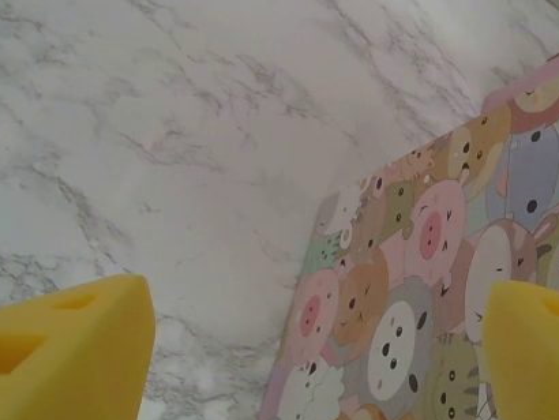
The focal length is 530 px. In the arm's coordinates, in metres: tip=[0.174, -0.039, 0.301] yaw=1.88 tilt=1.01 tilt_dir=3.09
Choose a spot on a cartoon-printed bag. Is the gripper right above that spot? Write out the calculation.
Cartoon-printed bag: pixel (378, 383)
Where the gripper would land: (95, 346)
Error right in the picture ≈ 0.125 m
Error up in the picture ≈ -0.018 m
Picture right, in the arm's axes = (cos(yaw), sin(yaw)) = (cos(1.88), sin(1.88)) = (-0.304, 0.953)
Picture up, in the arm's axes = (-sin(yaw), cos(yaw)) = (-0.953, -0.304)
Move = error right × picture right + error up × picture up = 0.125 × (-0.304, 0.953) + (-0.018) × (-0.953, -0.304) = (-0.021, 0.125) m
Goal = tip + move = (0.174, -0.039) + (-0.021, 0.125) = (0.153, 0.086) m
Length of the move = √((-0.021)² + 0.125²) = 0.127 m
Lined up (within 0.02 m)? 0.127 ≥ 0.02, so no
